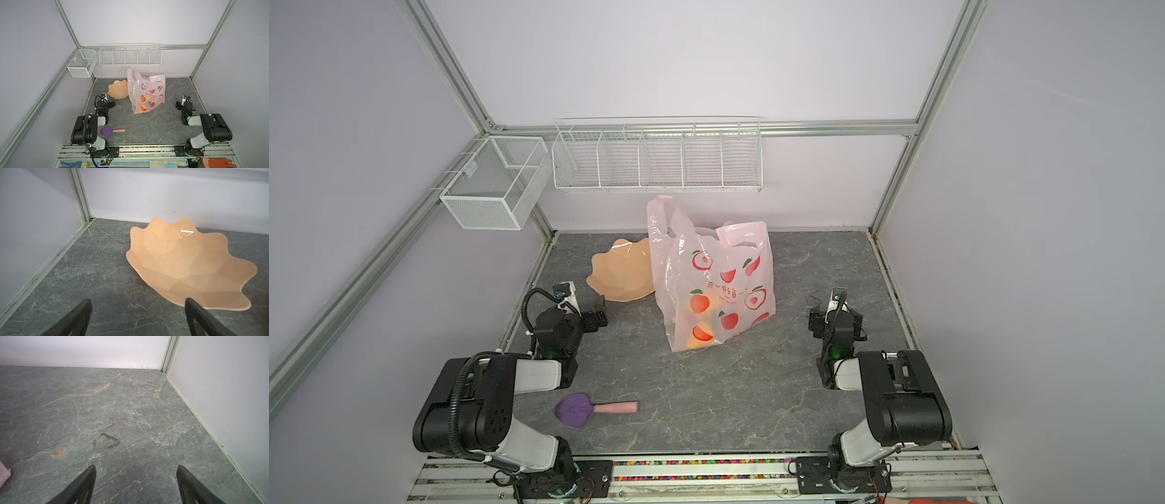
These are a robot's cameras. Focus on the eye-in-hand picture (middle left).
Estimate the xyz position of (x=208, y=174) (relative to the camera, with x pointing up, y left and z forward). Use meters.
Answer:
(0.245, -0.249, 0.325)

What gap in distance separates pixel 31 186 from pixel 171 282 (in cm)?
40.6

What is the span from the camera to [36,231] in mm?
257

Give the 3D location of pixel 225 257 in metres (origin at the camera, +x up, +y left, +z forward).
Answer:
(-0.014, -0.210, 0.223)

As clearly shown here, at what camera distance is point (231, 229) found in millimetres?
429

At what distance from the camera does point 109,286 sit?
0.685 feet

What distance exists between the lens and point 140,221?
1.490ft

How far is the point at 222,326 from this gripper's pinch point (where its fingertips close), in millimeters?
66

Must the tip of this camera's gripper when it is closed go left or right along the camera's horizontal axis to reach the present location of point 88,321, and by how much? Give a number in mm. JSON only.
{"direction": "left", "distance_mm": 45}

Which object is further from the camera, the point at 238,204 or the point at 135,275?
the point at 238,204

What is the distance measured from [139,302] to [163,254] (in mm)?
143

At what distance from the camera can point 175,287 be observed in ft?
0.65

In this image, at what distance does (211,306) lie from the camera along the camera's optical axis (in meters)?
0.14

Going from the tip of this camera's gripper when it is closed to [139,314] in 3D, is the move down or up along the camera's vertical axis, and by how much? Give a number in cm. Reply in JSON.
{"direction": "down", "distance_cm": 5.9}

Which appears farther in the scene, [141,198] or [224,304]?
[141,198]

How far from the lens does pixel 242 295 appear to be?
142 mm

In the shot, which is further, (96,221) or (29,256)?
(96,221)

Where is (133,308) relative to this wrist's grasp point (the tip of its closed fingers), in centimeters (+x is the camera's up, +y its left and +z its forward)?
(-5.2, 0.3, 8.6)

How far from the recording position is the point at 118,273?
231 millimetres

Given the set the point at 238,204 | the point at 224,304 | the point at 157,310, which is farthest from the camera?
the point at 238,204

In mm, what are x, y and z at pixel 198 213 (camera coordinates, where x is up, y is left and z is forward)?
(149, -268, 406)

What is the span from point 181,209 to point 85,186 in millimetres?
405

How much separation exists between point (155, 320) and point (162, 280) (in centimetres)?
7.0

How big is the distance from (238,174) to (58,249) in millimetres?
658

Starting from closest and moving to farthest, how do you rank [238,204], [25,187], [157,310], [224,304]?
[224,304], [157,310], [25,187], [238,204]

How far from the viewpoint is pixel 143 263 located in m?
0.22

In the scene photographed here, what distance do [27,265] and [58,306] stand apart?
0.16 m
